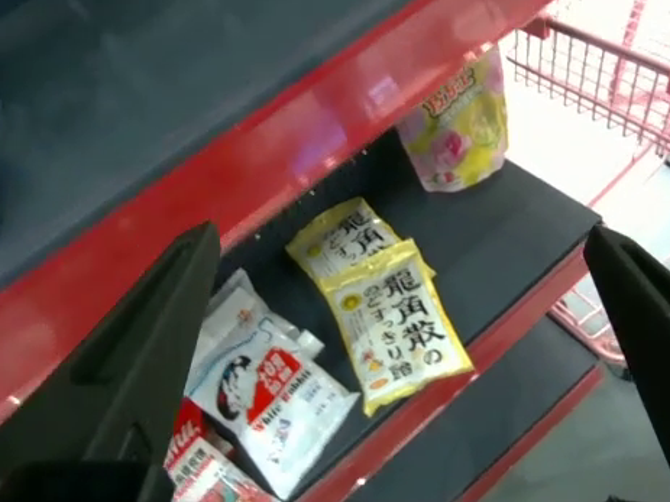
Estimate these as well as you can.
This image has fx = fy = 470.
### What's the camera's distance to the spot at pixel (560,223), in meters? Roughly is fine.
0.60 m.

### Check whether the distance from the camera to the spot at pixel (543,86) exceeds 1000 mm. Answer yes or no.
No.

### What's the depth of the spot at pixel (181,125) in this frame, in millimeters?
211 mm.

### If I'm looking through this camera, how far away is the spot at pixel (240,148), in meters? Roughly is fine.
0.21 m.

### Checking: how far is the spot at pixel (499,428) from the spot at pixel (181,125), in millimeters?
830 mm.

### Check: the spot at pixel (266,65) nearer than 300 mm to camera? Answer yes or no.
Yes.

